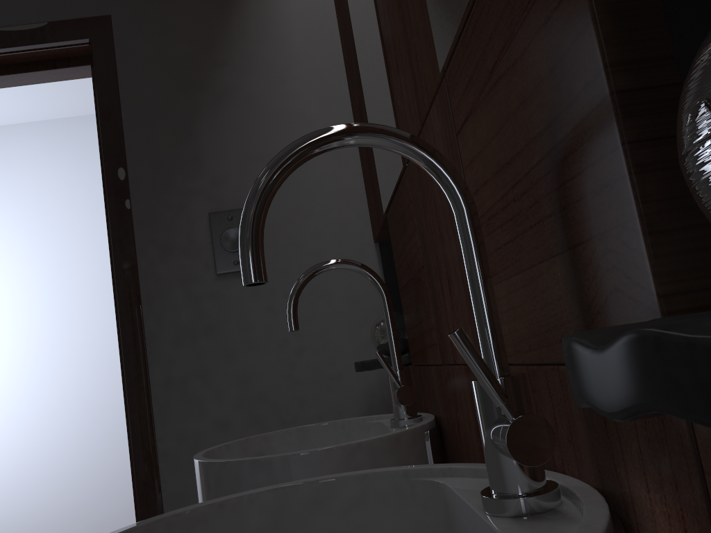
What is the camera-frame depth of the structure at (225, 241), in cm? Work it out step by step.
Opposite edges: (224, 210), (232, 272)
Physical span across the view: about 16.0 cm
Apparent span = sqrt((232 - 224)^2 + (272 - 210)^2) = 63 px
Focal length: about 620 px
Depth = focal length * physical span / apparent span = 620 * 16.0 / 63 = 157.5 cm
